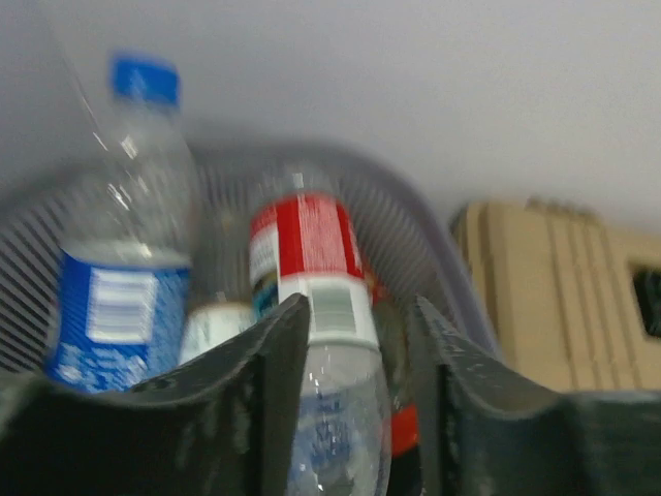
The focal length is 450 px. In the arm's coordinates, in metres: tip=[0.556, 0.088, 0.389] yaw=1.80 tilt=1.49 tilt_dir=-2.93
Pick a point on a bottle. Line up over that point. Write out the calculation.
Bottle: at (127, 238)
Where the gripper would land: (329, 365)
Error right in the image: about -0.102 m
Error up in the image: about 0.056 m
Image right, in the arm's axes = (cos(yaw), sin(yaw)) = (cos(1.80), sin(1.80)) = (-0.227, 0.974)
Image up, in the arm's axes = (-sin(yaw), cos(yaw)) = (-0.974, -0.227)
Move = error right * image right + error up * image up = -0.102 * (-0.227, 0.974) + 0.056 * (-0.974, -0.227) = (-0.031, -0.112) m
Target = tip + move = (0.556, 0.088) + (-0.031, -0.112) = (0.525, -0.024) m
Distance to move = sqrt((-0.031)^2 + (-0.112)^2) = 0.116 m
Already lined up (within 0.02 m)? 0.116 >= 0.02, so no
